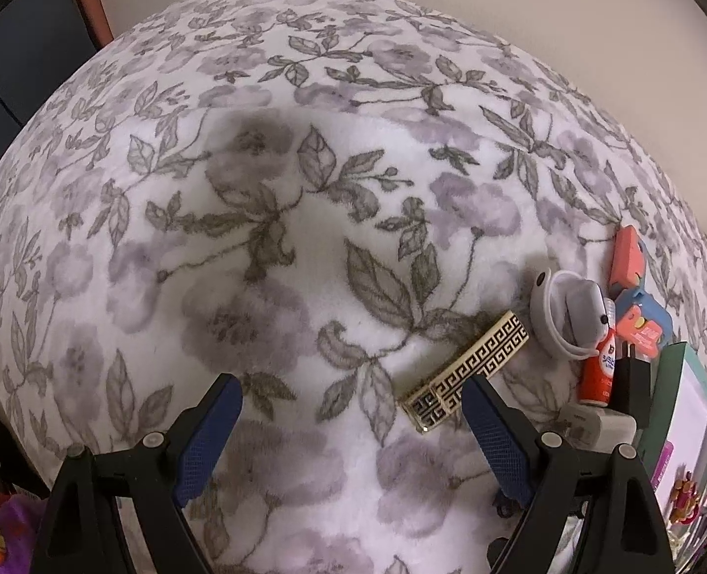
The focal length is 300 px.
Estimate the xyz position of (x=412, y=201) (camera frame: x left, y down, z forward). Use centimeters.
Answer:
(-3.7, -5.4, 18.3)

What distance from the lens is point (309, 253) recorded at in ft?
0.55

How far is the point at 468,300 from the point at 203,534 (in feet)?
0.69

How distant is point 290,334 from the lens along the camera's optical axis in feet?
0.51

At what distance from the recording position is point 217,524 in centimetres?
11.9

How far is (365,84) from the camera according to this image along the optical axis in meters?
0.22

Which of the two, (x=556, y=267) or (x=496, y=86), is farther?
(x=496, y=86)

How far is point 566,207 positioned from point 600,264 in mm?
54

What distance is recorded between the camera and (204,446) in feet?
0.24

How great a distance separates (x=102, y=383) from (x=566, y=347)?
28.4 cm

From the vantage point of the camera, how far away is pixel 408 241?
0.17 meters

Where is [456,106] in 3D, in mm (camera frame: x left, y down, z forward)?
(-88, -155, 217)

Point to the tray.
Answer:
[672,400]

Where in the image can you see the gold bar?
[467,373]

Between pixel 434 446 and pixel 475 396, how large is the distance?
0.201ft

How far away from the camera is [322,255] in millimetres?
168

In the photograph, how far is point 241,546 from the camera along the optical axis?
4.57 inches

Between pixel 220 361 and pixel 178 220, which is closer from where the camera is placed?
pixel 220 361

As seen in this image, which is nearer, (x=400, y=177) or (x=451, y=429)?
(x=451, y=429)
